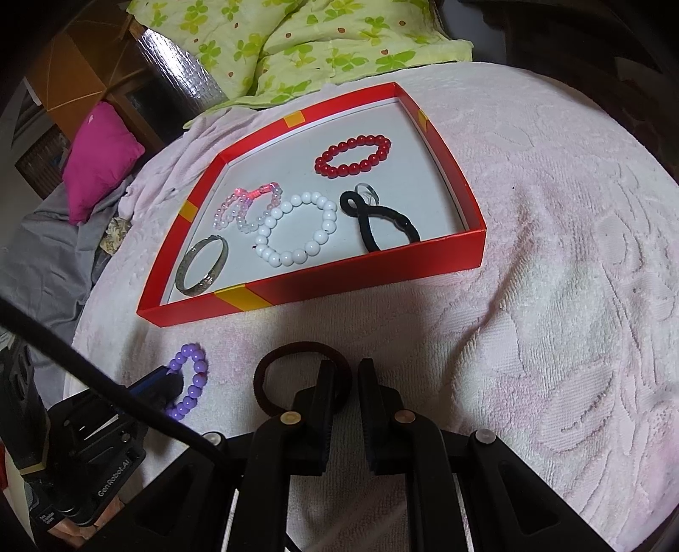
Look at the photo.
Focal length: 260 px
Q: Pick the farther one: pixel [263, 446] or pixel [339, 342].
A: Pixel [339, 342]
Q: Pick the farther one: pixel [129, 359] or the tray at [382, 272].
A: Pixel [129, 359]
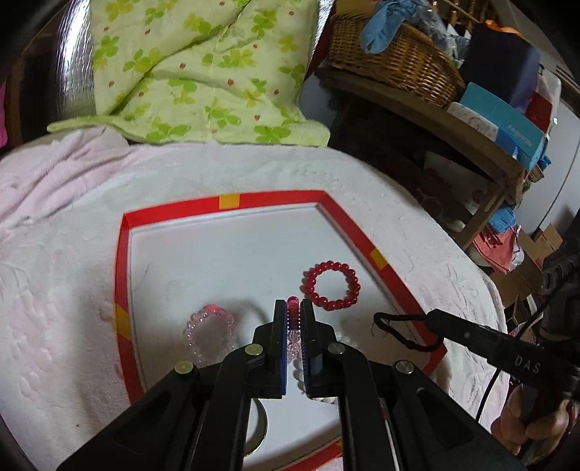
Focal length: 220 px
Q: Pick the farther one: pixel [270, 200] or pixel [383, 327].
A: Pixel [270, 200]
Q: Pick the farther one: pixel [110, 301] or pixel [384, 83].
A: Pixel [384, 83]
